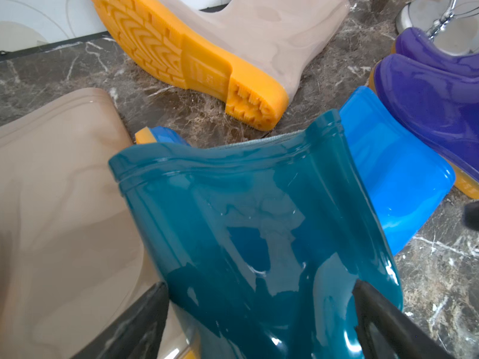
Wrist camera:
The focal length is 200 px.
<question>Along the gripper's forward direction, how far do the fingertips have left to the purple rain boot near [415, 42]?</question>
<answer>Close to 12.4in.</answer>
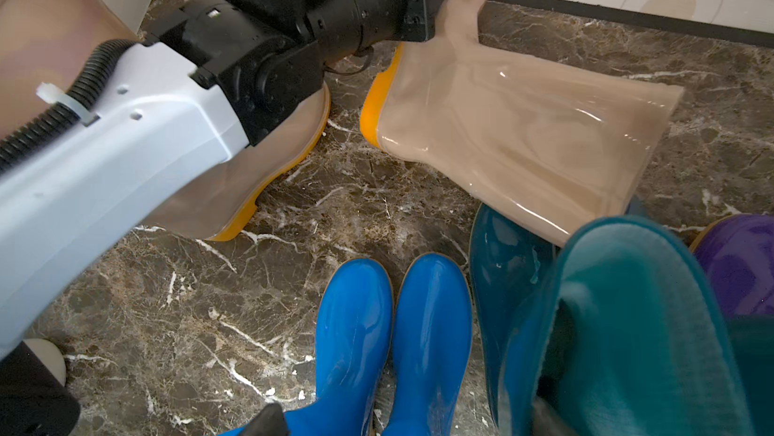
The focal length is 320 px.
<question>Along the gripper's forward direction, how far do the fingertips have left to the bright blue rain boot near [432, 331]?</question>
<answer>Close to 6.9in.</answer>
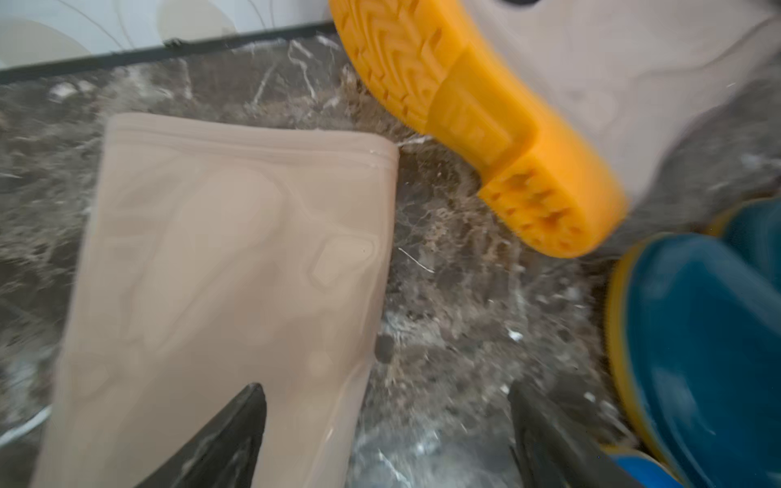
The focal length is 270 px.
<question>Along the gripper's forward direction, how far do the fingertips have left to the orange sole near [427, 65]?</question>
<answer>Close to 4.4in.</answer>
